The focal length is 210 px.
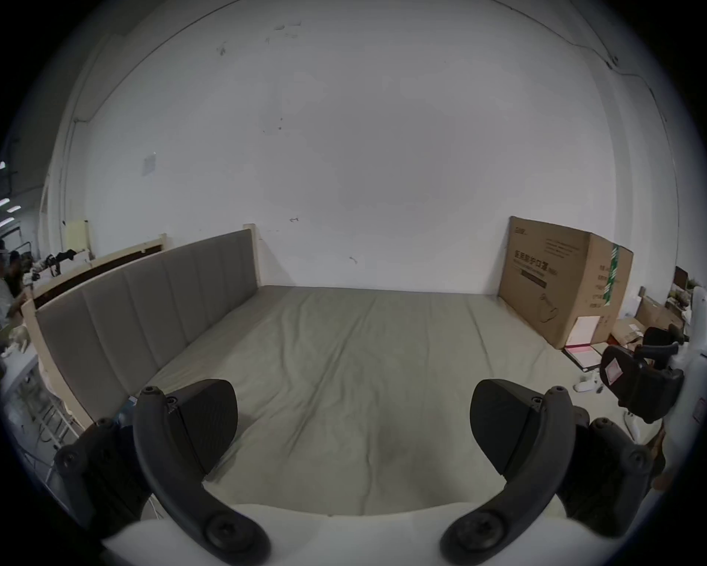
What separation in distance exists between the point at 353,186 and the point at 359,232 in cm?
24.2

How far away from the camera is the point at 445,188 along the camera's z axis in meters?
0.964

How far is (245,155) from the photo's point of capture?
3.230 ft

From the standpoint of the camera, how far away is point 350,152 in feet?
3.103

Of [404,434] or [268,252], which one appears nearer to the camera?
[404,434]

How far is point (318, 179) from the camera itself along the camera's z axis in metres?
1.009

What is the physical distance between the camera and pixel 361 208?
1044 mm

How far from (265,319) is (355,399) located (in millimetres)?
540

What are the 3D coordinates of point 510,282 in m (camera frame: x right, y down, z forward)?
(0.903, -0.004, 0.995)

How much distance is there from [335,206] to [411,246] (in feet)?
1.489

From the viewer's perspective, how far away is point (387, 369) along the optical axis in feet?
1.880

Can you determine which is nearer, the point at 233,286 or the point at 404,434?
the point at 404,434

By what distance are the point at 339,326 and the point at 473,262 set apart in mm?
843

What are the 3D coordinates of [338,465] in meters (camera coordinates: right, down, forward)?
(-0.030, 0.350, 0.304)

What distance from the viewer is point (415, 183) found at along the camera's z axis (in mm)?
974

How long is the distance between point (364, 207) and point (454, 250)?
54.4cm

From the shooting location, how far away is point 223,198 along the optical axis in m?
1.079

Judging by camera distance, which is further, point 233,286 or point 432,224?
point 432,224

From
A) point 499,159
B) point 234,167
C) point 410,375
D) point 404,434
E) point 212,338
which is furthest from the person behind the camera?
point 234,167

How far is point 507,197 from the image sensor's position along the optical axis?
92.8 centimetres

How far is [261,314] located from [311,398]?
525mm

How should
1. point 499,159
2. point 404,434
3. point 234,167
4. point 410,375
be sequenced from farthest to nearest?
point 234,167 → point 499,159 → point 410,375 → point 404,434

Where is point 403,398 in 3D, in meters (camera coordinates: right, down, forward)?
(0.125, 0.290, 0.472)
